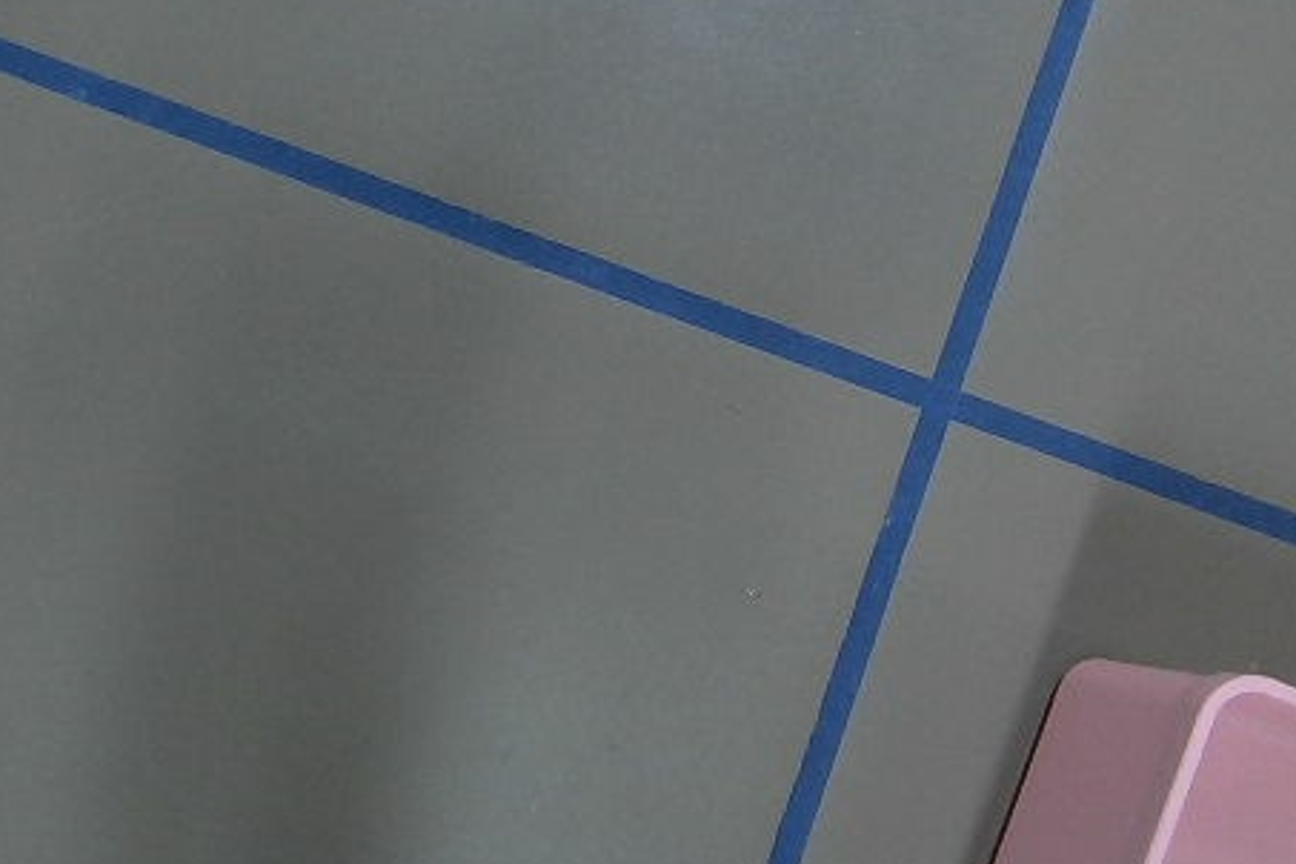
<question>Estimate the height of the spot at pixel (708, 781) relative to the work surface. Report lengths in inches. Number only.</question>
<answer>0.0</answer>
